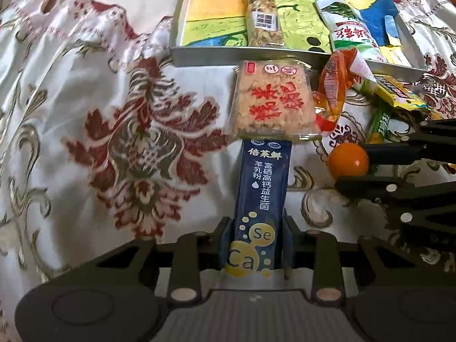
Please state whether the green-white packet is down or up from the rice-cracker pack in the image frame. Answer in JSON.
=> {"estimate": "up"}
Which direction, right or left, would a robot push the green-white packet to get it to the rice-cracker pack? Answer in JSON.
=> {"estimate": "left"}
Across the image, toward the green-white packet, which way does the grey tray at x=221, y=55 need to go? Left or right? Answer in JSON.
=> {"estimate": "right"}
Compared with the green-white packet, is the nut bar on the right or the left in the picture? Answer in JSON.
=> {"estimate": "left"}
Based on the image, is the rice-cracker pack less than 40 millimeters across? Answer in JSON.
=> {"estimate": false}
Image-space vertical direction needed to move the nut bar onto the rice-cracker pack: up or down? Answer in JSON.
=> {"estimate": "down"}
